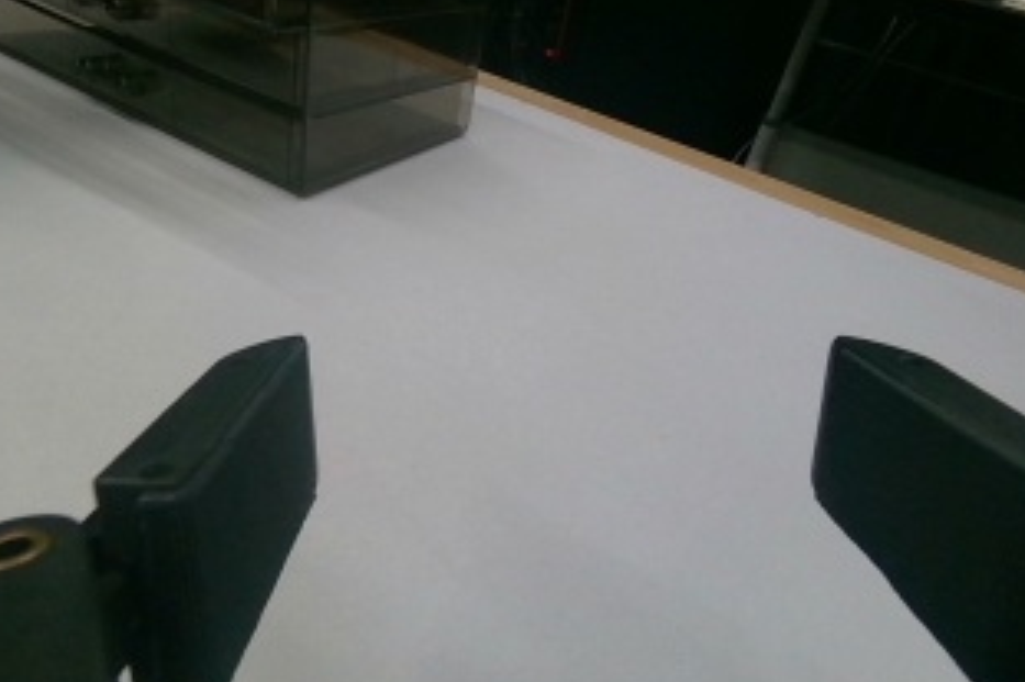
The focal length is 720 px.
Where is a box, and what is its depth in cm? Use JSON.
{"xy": [288, 47], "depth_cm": 27.8}
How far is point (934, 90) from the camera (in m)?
1.530
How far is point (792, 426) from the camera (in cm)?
24.3
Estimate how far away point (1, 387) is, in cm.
19.1
